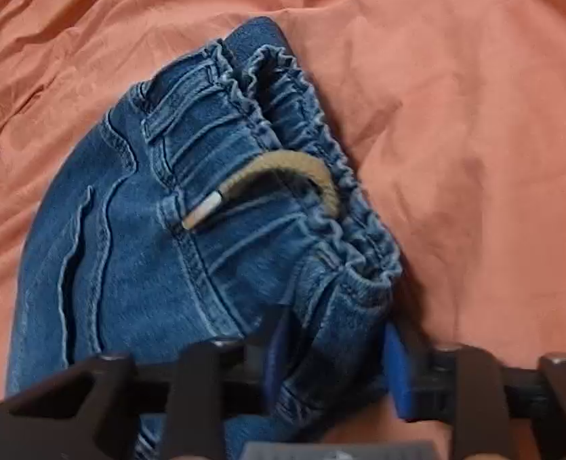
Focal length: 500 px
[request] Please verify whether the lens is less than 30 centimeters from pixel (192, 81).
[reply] yes
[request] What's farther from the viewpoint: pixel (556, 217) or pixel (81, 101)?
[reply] pixel (81, 101)
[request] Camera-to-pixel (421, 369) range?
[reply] approximately 9.2 centimeters
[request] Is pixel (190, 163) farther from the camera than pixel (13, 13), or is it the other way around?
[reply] pixel (13, 13)
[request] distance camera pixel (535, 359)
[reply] approximately 11.1 centimeters
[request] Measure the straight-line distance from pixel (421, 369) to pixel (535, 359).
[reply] approximately 4.0 centimeters
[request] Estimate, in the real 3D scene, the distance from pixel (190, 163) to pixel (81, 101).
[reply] approximately 41.7 centimeters
